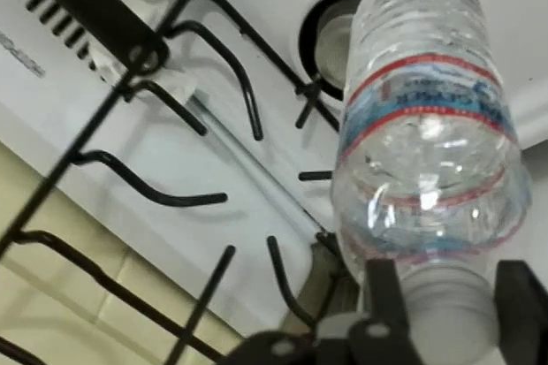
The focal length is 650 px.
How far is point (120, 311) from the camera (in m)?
0.485
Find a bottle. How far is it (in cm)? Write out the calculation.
Pixel: (429, 177)
Edge pixels: (338, 155), (529, 180)
Size in pixels = sqrt((529 - 338)**2 + (180 - 155)**2) = 193 px
True size ~ 6.0 cm
Distance = focal length * true size / size in pixels = 650 * 6.0 / 193 = 20.2 cm
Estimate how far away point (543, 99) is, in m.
0.502
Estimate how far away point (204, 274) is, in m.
0.525
